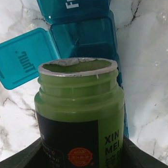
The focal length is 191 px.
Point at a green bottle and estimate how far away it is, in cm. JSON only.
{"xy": [78, 105], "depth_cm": 8.6}
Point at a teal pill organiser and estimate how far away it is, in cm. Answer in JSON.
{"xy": [83, 34], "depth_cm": 11.8}
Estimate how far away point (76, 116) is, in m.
0.09
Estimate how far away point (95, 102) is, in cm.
8.7
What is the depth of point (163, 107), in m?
0.17
